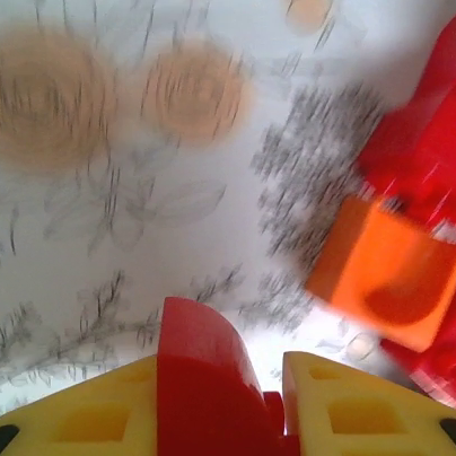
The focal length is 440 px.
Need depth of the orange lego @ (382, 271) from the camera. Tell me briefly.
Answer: Looks like 12.4 cm.
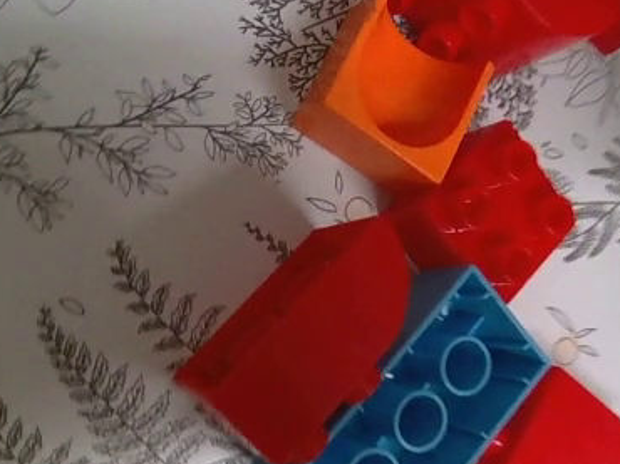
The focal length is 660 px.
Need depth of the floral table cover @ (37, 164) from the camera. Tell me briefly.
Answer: Looks like 12.8 cm.
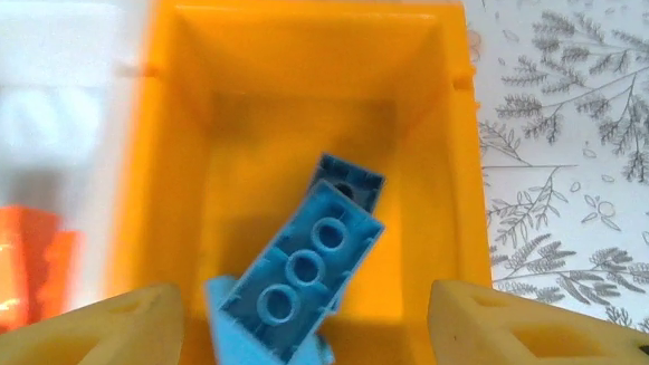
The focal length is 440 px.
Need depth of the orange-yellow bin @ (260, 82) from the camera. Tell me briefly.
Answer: Looks like 21.6 cm.
